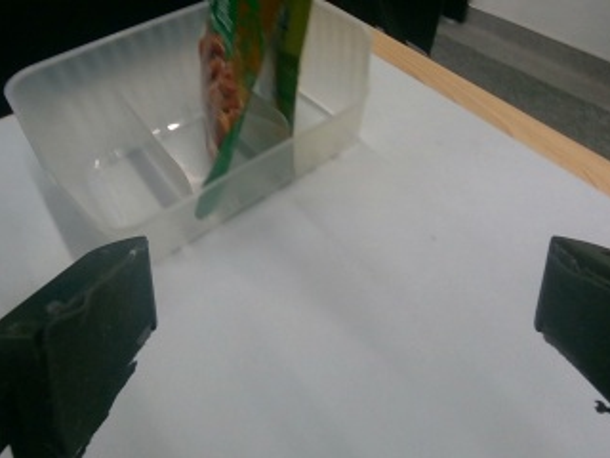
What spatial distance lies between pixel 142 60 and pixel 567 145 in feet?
1.231

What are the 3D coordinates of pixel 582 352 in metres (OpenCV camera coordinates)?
(0.052, 0.023, 0.077)

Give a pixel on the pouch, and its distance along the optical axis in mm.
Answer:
(248, 86), 242 mm

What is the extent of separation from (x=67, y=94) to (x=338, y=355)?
0.275 m

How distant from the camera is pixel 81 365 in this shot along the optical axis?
6.5 centimetres

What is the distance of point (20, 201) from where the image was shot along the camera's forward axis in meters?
0.339

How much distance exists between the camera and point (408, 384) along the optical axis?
0.772 ft

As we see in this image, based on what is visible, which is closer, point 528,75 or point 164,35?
point 164,35

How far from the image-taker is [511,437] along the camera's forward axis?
215mm

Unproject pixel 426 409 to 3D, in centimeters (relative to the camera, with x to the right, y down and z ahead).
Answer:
(6.6, 9.9, 22.6)

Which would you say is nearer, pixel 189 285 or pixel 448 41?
pixel 189 285

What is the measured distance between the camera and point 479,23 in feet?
5.430

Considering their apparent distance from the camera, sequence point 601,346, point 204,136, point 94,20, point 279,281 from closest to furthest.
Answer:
point 601,346, point 279,281, point 204,136, point 94,20

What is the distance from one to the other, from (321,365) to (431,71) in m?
0.352

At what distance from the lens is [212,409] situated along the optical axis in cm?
23.3

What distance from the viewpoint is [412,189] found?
0.323 meters

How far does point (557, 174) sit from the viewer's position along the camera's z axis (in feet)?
1.068

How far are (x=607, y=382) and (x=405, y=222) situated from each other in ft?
0.774

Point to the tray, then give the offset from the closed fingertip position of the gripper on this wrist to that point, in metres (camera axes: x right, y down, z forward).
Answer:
(96, 115), offset (-0.178, -0.098, 0.221)
